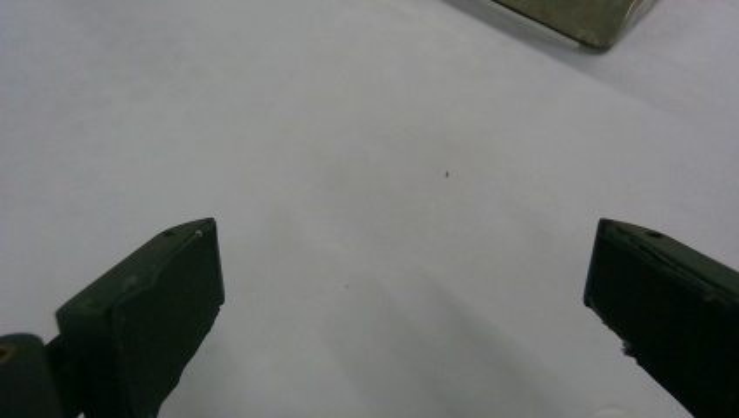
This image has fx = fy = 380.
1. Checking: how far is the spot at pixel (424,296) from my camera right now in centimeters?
That's 13.6 cm.
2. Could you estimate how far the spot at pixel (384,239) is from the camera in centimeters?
Maybe 14.8 cm.
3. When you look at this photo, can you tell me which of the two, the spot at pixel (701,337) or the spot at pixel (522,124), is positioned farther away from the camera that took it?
The spot at pixel (522,124) lies farther out.
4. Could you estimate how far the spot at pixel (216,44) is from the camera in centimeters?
Around 20.9 cm.
